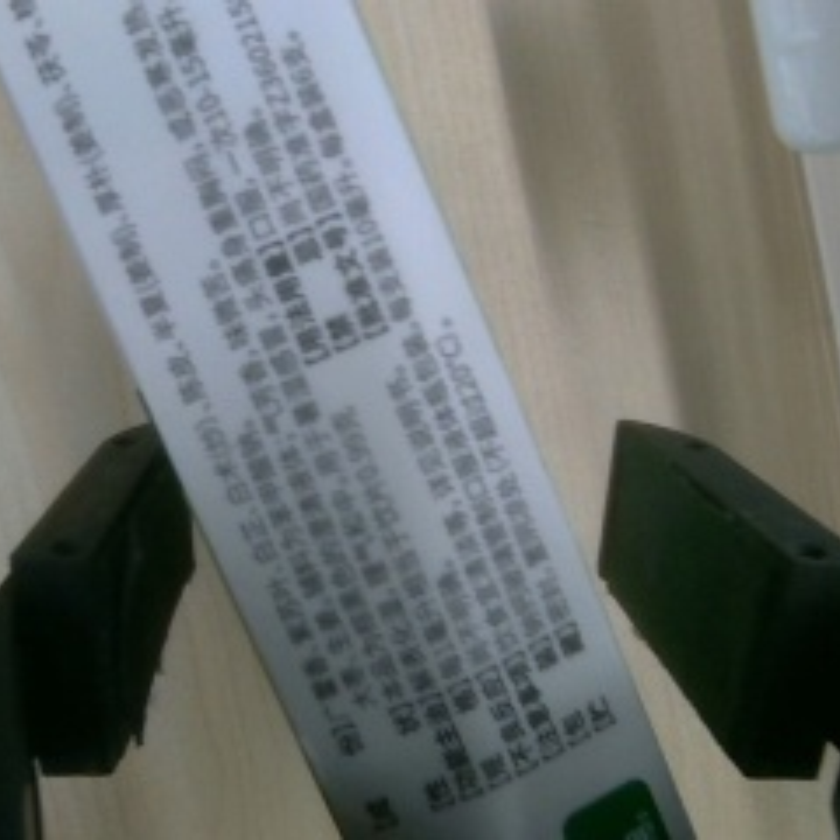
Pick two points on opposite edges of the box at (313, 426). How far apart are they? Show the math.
Real span ≈ 2.6 cm
Opposite edges: (182, 486), (492, 347)
Span in the image = √((492 − 182)² + (486 − 347)²) = 340 px
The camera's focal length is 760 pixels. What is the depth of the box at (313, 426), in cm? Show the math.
Distance from the camera = focal length × real span / span in the image = 760 × 2.6 / 340 = 5.8 cm
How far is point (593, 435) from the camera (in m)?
0.16
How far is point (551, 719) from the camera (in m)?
0.06
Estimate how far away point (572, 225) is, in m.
0.15
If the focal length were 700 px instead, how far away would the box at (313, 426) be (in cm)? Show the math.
Distance from the camera = focal length × real span / span in the image = 700 × 2.6 / 340 = 5.4 cm
